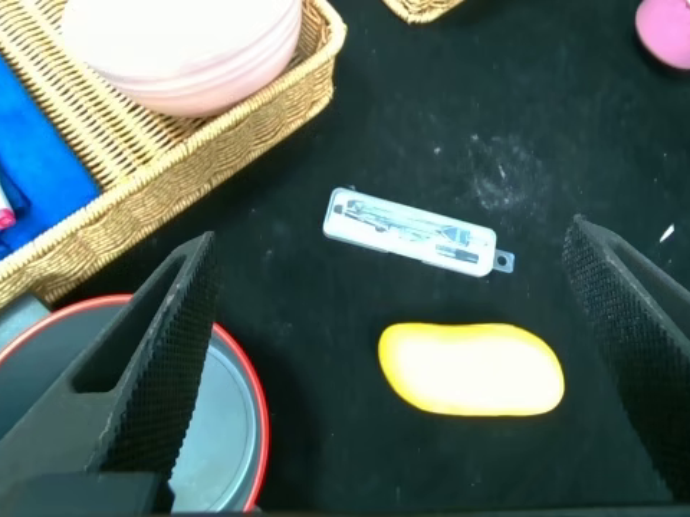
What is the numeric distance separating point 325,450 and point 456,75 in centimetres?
31.5

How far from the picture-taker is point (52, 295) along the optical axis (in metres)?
0.29

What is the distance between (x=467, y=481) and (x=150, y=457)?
0.897ft

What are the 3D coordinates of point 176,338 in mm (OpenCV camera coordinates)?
(-32, 15, 88)

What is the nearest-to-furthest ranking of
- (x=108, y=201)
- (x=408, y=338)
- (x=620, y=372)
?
(x=620, y=372) < (x=108, y=201) < (x=408, y=338)

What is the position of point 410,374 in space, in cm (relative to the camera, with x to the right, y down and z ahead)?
(3.9, 6.9, 27.7)

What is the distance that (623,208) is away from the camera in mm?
377

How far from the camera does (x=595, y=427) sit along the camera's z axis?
32.1 cm

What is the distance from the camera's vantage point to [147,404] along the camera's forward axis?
0.08 m

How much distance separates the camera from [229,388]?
0.30 m

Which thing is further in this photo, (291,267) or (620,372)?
(291,267)

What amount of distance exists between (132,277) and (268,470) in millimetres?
153

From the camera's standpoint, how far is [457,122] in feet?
1.25

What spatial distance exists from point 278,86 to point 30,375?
21.4 cm

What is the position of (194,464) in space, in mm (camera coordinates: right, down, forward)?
(-91, 126, 284)

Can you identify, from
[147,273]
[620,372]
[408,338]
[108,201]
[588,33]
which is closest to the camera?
[620,372]

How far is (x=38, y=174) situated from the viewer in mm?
286

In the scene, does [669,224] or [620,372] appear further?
[669,224]

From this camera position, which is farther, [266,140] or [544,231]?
[544,231]

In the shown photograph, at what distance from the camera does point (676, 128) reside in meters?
0.41

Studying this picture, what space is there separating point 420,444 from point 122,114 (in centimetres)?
30.8

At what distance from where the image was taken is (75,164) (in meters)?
0.30

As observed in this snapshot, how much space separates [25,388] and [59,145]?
0.15 meters
